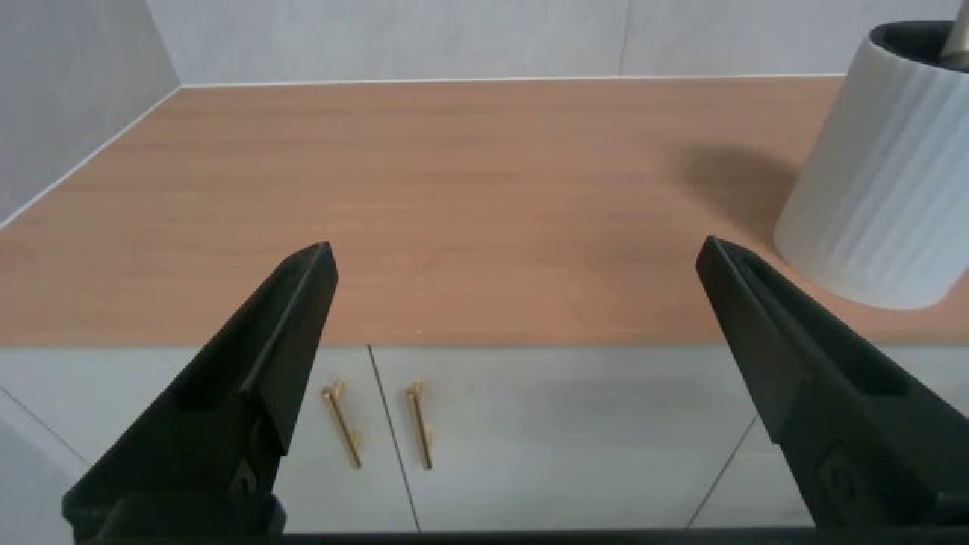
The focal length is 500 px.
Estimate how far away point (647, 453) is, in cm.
58.8
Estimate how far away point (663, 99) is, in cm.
80.5
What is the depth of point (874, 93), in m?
0.36
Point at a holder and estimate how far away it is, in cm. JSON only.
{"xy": [894, 167], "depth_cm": 37.3}
